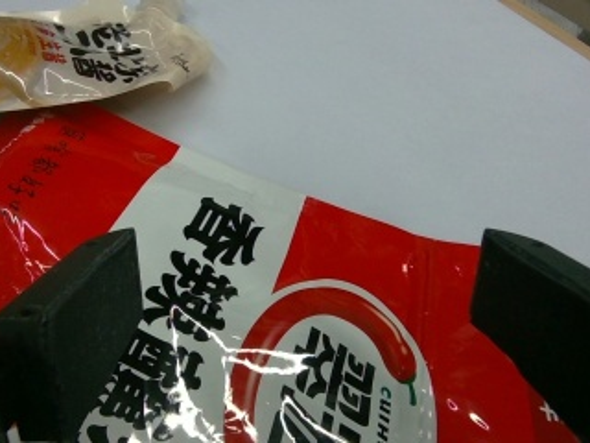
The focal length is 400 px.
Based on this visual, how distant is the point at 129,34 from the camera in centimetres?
19.3

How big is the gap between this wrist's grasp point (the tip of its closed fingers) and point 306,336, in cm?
4.0

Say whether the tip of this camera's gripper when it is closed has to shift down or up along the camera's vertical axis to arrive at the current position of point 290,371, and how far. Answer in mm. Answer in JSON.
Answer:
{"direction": "down", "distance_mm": 41}

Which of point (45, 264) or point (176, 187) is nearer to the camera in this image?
point (45, 264)

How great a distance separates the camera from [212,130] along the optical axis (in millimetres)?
185

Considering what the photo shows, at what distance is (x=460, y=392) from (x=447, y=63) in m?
0.218

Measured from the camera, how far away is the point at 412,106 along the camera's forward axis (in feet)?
0.777

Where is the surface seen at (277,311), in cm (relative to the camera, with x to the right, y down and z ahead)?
(-0.6, 3.1, 13.8)

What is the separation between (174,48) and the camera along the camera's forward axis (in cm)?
18.6

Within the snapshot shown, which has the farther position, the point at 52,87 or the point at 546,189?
the point at 546,189

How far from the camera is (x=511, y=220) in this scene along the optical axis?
20.6 cm

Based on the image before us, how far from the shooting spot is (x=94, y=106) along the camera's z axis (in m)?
0.163

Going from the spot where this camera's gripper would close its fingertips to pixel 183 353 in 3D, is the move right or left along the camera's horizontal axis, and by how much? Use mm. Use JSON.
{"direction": "left", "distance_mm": 36}

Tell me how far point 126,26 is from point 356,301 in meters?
0.174

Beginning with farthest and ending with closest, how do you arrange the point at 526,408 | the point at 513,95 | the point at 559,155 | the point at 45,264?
the point at 513,95 > the point at 559,155 > the point at 526,408 > the point at 45,264

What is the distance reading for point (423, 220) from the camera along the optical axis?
0.621 ft

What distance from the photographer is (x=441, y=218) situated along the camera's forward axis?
0.633ft

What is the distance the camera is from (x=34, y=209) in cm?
11.7

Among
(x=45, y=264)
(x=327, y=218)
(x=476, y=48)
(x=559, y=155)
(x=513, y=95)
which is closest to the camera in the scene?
(x=45, y=264)

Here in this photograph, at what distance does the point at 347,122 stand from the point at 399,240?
7.6cm

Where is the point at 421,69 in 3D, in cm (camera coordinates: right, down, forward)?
(8.1, -9.8, 26.1)

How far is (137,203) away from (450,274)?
123 mm

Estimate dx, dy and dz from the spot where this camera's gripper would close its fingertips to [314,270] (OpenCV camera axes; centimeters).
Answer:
(0.5, 1.2, 4.0)

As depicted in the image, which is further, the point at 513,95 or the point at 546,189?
the point at 513,95

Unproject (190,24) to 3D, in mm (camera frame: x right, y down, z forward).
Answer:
(-60, -112, 225)

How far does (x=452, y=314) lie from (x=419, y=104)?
0.446ft

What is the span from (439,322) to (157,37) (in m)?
0.183
